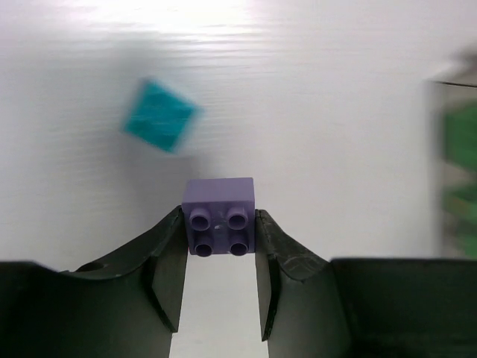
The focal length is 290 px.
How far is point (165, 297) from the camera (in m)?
0.090
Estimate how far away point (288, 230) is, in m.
0.234
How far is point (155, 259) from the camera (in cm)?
8.2
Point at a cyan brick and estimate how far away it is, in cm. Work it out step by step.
Position in the image: (160, 115)
Edge pixels: (134, 102), (188, 131)
Span in pixels = √((188 - 134)² + (131 - 102)²) = 61 px
Actual span ≈ 3.3 cm
Depth = focal length × actual span / span in pixels = 290 × 3.3 / 61 = 15.7 cm
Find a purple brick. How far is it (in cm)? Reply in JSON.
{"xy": [218, 195], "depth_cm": 12.7}
